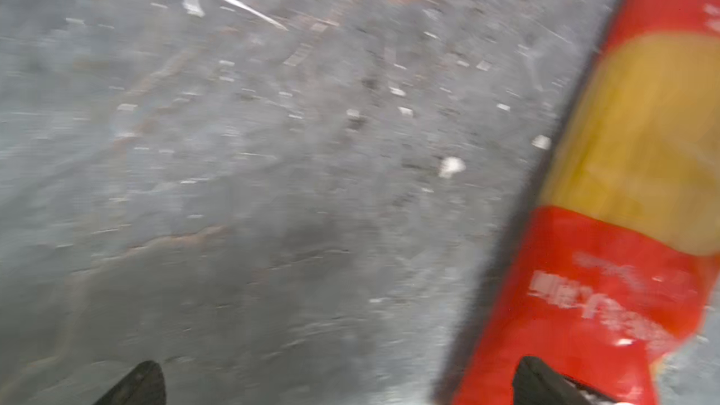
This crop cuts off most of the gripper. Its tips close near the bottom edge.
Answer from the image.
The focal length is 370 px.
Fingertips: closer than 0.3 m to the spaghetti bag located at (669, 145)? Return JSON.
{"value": true}
